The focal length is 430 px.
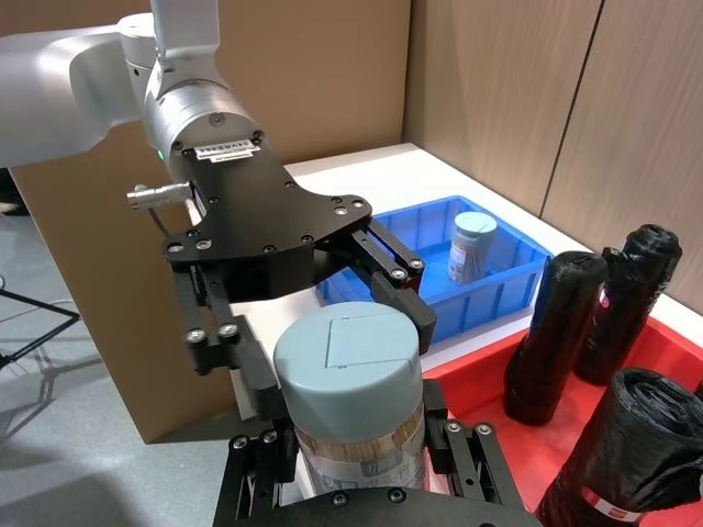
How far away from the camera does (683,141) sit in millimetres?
475

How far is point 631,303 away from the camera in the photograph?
1.188 feet

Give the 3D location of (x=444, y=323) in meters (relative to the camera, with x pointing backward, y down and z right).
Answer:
(-0.454, 0.062, 0.099)

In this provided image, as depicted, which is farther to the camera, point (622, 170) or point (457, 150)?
point (457, 150)

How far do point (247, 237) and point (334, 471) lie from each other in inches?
3.56

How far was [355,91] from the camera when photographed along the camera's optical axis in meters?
0.849

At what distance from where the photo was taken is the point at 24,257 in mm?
1744

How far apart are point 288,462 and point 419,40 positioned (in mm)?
859

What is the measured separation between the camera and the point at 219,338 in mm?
138

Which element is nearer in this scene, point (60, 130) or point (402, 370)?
point (402, 370)

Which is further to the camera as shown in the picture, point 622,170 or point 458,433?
point 622,170

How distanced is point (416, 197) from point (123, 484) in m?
0.923

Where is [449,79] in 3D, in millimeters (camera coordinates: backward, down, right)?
(-784, -337, 183)

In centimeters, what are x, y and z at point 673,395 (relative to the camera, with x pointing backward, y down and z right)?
(-21.7, 6.7, 16.5)

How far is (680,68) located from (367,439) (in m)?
0.554

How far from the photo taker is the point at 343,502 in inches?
4.35

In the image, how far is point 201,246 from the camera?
0.165 metres

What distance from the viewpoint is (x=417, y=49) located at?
83.6cm

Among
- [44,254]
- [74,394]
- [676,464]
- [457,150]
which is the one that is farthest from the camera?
[44,254]

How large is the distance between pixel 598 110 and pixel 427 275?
0.305 m

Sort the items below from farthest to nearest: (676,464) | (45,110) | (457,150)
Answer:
(457,150), (45,110), (676,464)

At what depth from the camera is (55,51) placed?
0.931 feet

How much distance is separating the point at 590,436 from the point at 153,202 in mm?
263
